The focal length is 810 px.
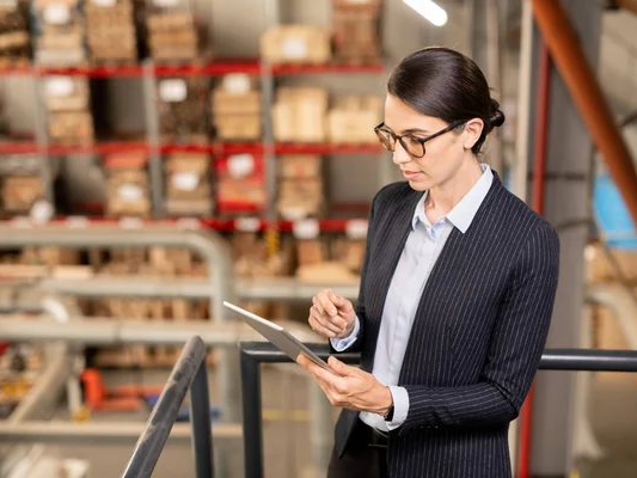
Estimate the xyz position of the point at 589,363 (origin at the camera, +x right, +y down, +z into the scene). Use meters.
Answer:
(0.60, 0.28, 1.81)

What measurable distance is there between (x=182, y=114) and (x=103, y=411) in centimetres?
252

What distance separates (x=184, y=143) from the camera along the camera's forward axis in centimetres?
688

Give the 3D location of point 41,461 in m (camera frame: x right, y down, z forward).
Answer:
(-0.99, 0.79, 2.86)

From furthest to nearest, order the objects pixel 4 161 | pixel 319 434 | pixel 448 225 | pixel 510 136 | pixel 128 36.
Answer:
1. pixel 4 161
2. pixel 128 36
3. pixel 510 136
4. pixel 319 434
5. pixel 448 225

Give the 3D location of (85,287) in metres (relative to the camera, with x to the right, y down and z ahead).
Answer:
(-1.10, 0.23, 3.78)

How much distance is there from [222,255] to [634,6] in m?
2.06

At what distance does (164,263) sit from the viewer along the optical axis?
6807 millimetres

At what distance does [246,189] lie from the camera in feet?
22.5

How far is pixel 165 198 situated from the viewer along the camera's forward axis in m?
6.94

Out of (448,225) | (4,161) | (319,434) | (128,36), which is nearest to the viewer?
(448,225)

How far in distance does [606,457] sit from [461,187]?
4579 mm

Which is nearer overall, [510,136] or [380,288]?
[380,288]

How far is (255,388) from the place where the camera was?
76.3 inches

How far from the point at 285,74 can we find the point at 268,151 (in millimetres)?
1030

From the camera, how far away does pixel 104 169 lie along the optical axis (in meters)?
7.02

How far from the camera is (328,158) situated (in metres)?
7.72

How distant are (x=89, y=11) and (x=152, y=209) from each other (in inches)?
68.0

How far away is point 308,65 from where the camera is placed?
6.59 meters

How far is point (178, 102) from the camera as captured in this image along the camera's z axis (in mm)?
6751

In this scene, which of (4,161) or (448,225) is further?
(4,161)

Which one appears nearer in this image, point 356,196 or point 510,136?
point 510,136

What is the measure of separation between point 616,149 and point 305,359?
1.94 metres
